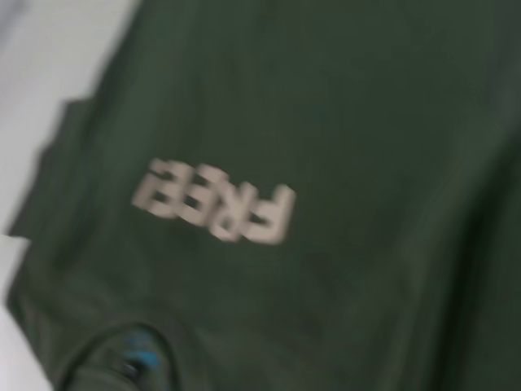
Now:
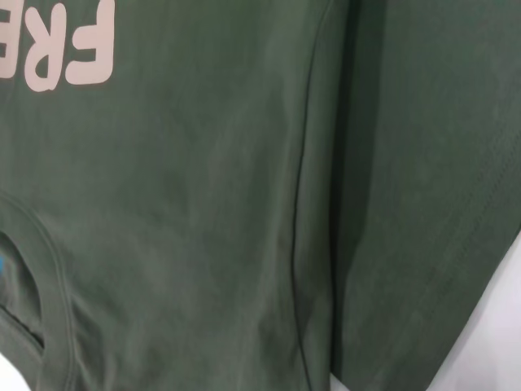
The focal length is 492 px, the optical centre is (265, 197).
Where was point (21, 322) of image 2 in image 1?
out of view
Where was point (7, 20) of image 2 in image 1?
[208, 187]
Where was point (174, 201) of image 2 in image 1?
[311, 345]
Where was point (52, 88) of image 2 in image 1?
[233, 240]
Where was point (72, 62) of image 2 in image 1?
[253, 225]
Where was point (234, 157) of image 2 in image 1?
[366, 322]
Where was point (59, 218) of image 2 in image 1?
[213, 337]
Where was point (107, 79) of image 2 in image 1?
[277, 243]
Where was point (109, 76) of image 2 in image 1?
[279, 242]
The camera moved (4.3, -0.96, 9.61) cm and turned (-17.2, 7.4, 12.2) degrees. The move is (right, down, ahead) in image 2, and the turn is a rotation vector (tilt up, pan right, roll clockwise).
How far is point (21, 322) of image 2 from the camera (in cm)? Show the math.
Same point in image 1: out of view, so can't triangulate
Depth by eye ≈ 30.6 cm
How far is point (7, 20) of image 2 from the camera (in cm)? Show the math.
Same point in image 1: (208, 187)
Lens distortion: small
Without the rotation = (208, 187) rotated by (17.2, -7.4, -12.2) degrees = (120, 53)
Parallax in x = 120 - 7 = 113 px
Pixels from centre = 120 - 265 = -145 px
Depth = (focal length * move right - pixels from centre * move ahead) / parallax = (492 * 4.3 - (-145) * 9.61) / 113 = (2115.6 - (-1393.45)) / 113 = 3509.05 / 113 = 31.1 cm
